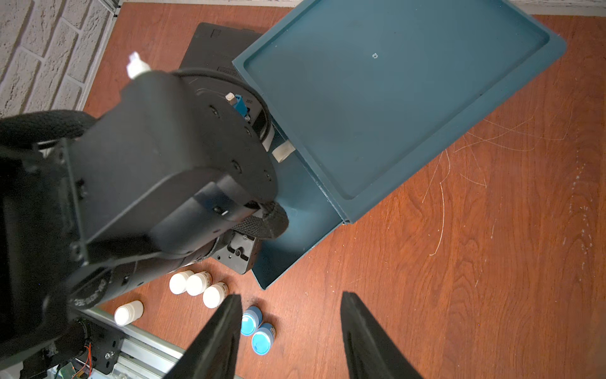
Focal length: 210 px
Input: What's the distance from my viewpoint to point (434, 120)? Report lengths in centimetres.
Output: approximately 16.7 centimeters
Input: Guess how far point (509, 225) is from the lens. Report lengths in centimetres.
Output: approximately 33.4 centimeters
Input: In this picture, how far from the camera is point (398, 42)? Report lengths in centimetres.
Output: approximately 18.5 centimeters
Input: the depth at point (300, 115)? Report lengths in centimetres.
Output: approximately 19.0 centimeters
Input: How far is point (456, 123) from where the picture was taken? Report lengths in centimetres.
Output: approximately 16.1 centimeters
